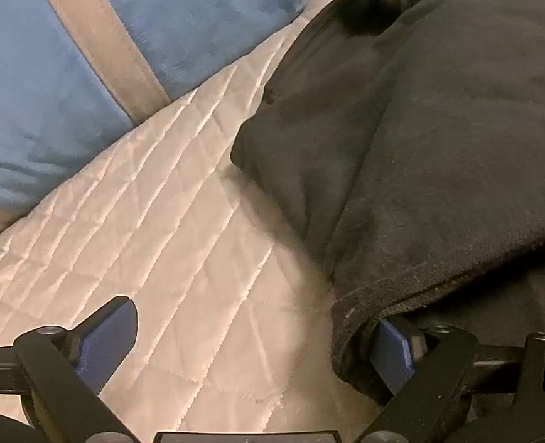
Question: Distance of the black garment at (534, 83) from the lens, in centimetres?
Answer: Maybe 16.2 cm.

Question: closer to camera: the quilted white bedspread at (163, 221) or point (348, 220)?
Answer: point (348, 220)

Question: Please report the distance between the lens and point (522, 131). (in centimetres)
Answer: Looks like 15.5 cm.

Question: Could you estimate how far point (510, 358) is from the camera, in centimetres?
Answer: Depth: 8.8 cm.

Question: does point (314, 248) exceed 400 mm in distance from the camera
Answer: No.

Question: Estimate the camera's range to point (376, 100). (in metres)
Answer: About 0.207 m from the camera.

